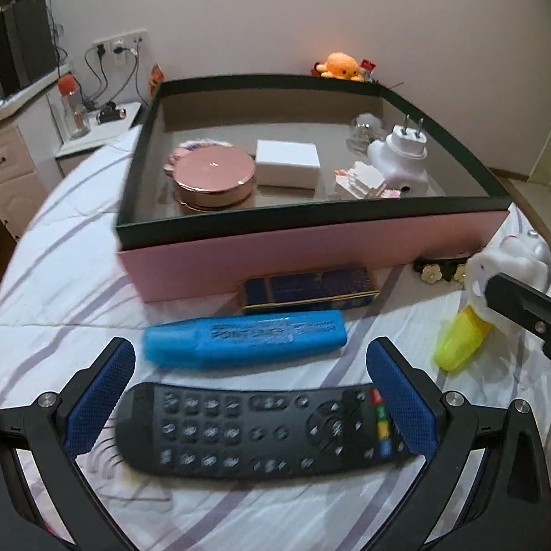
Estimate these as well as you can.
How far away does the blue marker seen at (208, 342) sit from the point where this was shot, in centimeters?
12.2 centimeters, roughly.
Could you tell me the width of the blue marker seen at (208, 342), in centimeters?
Looks like 2.3 centimeters.
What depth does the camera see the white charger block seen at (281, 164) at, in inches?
The camera is 7.6 inches from the white charger block seen at (281, 164).
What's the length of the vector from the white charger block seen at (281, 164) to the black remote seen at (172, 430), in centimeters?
Straight line: 17.8 centimeters.
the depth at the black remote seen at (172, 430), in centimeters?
9.7 centimeters.
